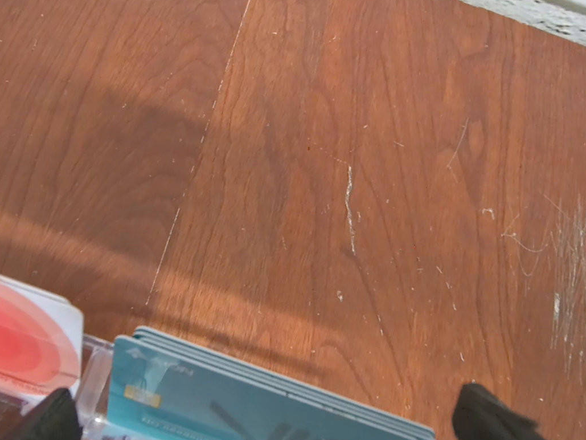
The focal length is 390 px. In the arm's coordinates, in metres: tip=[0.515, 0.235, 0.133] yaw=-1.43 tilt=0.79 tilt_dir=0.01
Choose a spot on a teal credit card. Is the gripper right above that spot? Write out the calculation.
Teal credit card: at (256, 428)
Going straight down, the gripper lands at: (258, 403)
Gap right in the image ≈ 0.002 m
Gap up in the image ≈ -0.008 m
Image right, in the arm's axes = (cos(yaw), sin(yaw)) = (cos(-1.43), sin(-1.43)) = (0.140, -0.990)
Image up, in the arm's axes = (-sin(yaw), cos(yaw)) = (0.990, 0.140)
Move = gap right × image right + gap up × image up = 0.002 × (0.140, -0.990) + (-0.008) × (0.990, 0.140) = (-0.008, -0.003) m
Target = tip + move = (0.515, 0.235) + (-0.008, -0.003) = (0.507, 0.232) m
Length of the move = √((-0.008)² + (-0.003)²) = 0.009 m
Lined up (within 0.02 m)? 0.009 < 0.02, so yes
